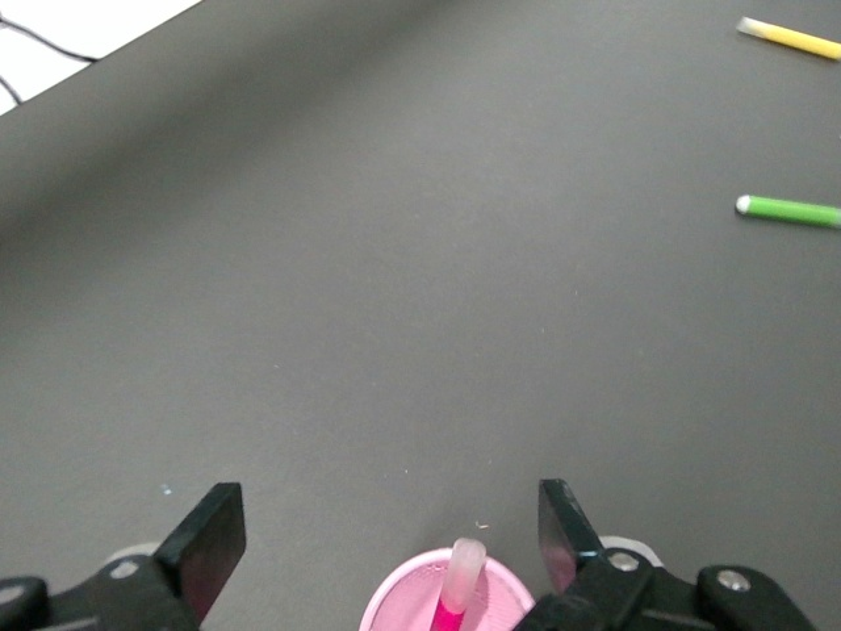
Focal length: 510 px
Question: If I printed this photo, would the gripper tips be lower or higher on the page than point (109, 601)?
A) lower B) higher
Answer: B)

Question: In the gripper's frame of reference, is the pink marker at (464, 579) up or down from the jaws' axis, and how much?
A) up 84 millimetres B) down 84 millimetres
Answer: B)

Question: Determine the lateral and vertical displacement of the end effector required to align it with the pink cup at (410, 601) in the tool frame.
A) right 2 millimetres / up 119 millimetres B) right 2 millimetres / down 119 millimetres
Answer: B)

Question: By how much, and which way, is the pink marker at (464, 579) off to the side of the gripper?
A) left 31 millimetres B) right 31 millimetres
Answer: B)

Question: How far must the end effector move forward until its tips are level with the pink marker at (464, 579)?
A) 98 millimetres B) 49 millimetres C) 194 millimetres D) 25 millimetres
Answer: A)

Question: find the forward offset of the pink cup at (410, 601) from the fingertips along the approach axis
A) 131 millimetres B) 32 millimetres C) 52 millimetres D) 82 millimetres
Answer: A)

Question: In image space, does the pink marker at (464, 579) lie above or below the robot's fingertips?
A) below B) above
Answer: A)

